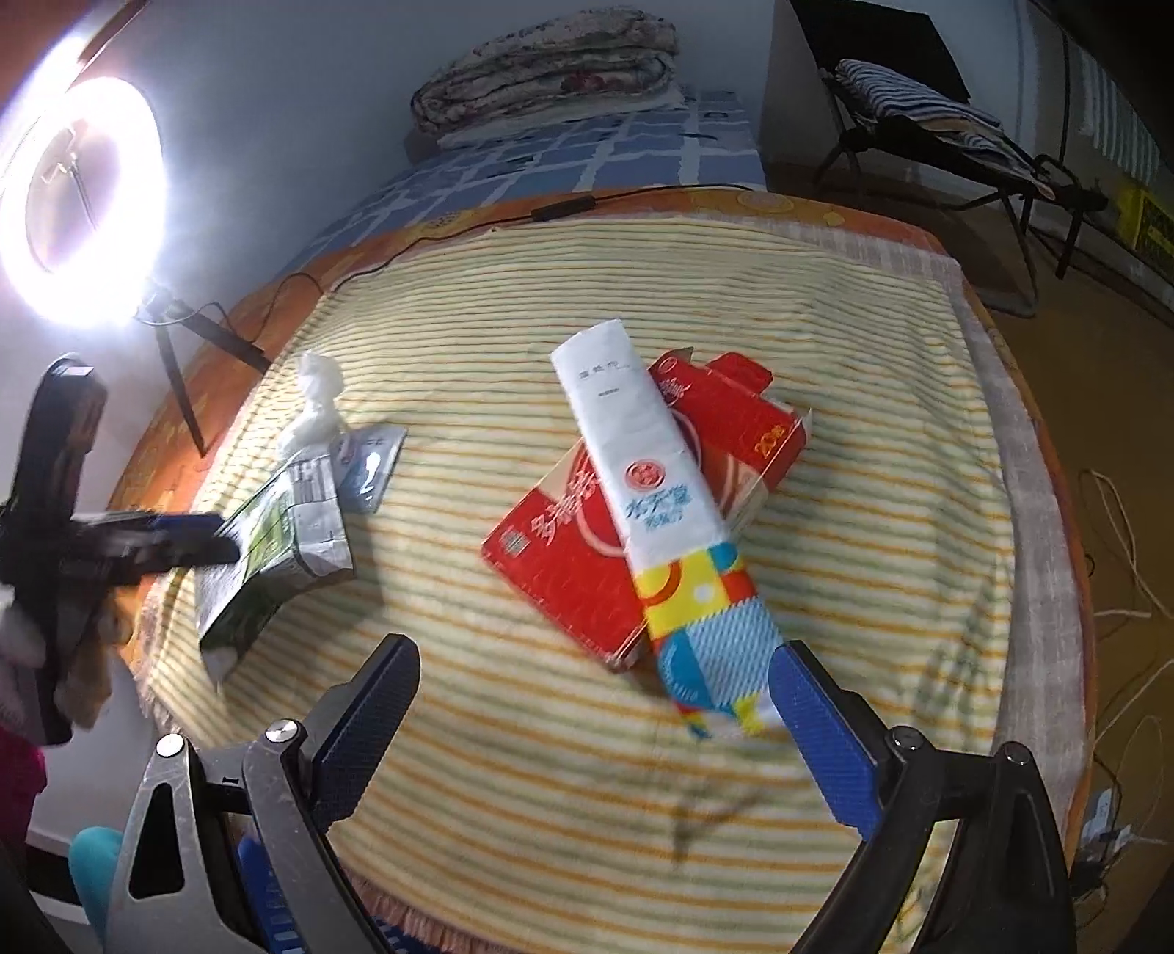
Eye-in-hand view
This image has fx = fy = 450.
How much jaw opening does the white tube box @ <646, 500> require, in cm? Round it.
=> 4
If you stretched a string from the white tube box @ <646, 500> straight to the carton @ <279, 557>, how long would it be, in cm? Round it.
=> 17
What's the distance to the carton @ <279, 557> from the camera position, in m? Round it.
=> 0.18
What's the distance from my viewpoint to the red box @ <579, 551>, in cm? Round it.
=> 18
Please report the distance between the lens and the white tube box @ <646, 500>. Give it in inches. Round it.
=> 7
